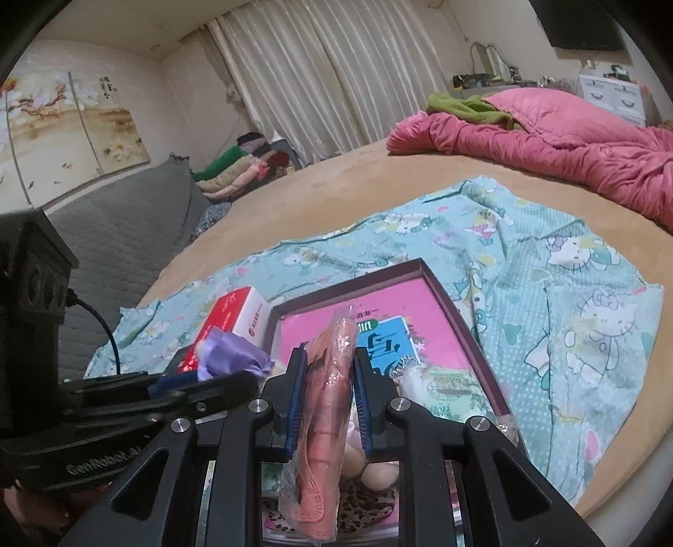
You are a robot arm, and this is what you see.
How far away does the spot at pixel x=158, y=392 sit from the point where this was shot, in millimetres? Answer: 119 millimetres
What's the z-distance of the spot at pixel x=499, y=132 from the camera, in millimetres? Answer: 546 millimetres
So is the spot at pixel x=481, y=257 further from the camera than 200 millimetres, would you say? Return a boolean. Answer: true
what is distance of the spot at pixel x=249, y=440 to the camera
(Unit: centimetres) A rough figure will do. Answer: 6 centimetres
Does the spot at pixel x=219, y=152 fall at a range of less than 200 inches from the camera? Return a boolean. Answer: true
